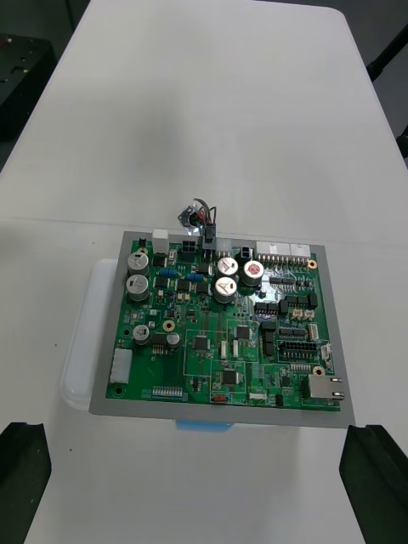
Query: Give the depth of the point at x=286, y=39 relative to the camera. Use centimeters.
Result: About 88.1 centimeters.
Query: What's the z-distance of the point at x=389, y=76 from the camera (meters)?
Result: Close to 2.361 meters.
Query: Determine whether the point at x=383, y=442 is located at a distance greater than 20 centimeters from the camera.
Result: no
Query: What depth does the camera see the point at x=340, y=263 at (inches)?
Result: The camera is 19.7 inches from the point at x=340, y=263.
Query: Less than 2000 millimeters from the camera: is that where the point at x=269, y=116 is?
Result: yes
